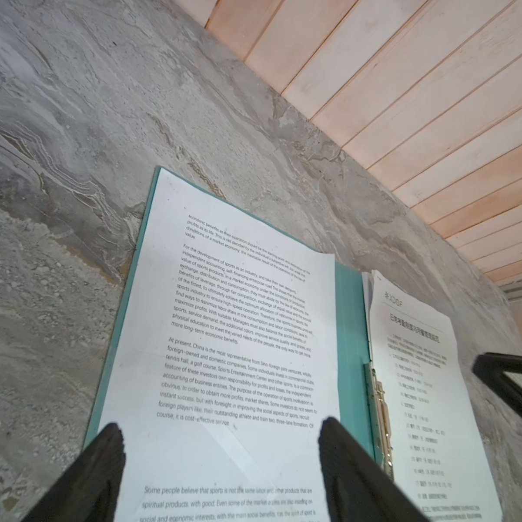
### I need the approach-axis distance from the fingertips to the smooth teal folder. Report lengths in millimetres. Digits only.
130

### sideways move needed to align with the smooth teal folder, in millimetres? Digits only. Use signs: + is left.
-135

